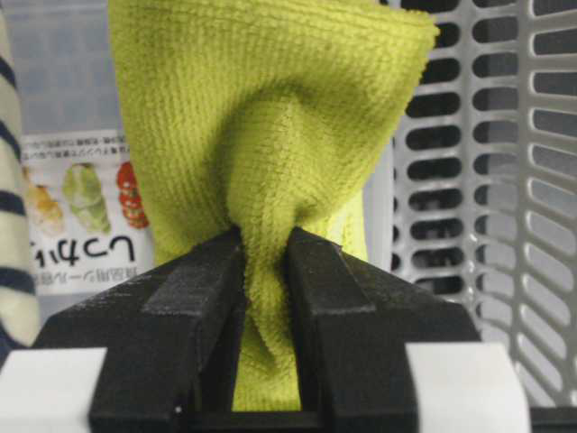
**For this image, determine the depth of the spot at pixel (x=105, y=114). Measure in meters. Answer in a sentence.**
The estimated depth of the spot at pixel (x=105, y=114) from the camera is 0.165 m.

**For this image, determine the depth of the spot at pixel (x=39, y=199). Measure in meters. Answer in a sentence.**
The estimated depth of the spot at pixel (x=39, y=199) from the camera is 0.170 m.

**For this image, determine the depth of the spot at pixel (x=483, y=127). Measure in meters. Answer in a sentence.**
The estimated depth of the spot at pixel (x=483, y=127) from the camera is 0.242 m.

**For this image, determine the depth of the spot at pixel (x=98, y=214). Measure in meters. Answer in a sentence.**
The estimated depth of the spot at pixel (x=98, y=214) from the camera is 0.170 m.

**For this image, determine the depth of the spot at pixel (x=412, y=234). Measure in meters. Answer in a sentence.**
The estimated depth of the spot at pixel (x=412, y=234) from the camera is 0.253 m.

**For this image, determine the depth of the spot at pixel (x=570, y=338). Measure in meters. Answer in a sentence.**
The estimated depth of the spot at pixel (x=570, y=338) from the camera is 0.195 m.

